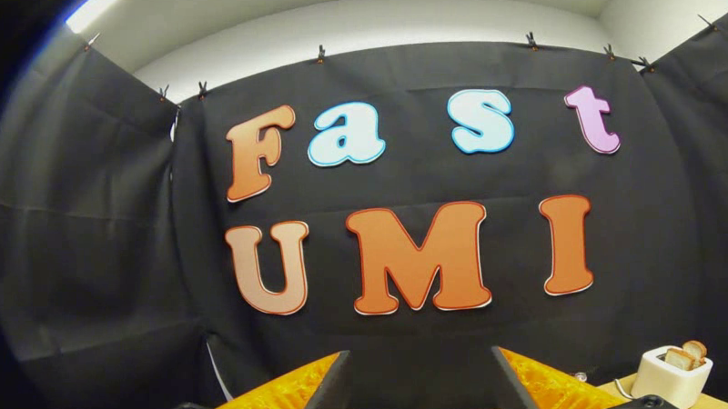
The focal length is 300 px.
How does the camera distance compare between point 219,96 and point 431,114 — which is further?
point 219,96

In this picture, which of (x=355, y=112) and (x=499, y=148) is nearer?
(x=499, y=148)

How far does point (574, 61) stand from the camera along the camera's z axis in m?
0.692

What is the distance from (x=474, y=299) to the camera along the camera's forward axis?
0.651 metres

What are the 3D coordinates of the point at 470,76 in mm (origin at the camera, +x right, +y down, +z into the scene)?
(317, -472, 795)

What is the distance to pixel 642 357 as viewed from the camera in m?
0.389

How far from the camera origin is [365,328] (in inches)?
28.06

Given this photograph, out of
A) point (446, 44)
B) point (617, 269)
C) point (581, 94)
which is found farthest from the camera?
point (446, 44)

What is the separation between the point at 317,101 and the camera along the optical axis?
3.020 feet

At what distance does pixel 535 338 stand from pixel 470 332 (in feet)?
0.631

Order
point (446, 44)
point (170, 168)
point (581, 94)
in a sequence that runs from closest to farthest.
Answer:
point (581, 94) → point (446, 44) → point (170, 168)

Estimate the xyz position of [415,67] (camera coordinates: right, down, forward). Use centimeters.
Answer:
(14.8, -51.6, 84.9)

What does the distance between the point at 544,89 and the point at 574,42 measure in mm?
458

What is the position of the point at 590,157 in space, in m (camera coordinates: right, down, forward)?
(0.626, -0.172, 0.628)

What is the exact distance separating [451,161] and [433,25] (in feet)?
2.402

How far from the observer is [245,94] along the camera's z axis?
1.031 metres

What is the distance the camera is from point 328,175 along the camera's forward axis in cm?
83.6

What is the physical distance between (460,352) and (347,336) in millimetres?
315

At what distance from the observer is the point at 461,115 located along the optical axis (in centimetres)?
76.6

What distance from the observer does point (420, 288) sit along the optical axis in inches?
27.01

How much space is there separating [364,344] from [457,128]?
727 millimetres

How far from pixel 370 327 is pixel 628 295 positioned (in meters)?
0.735
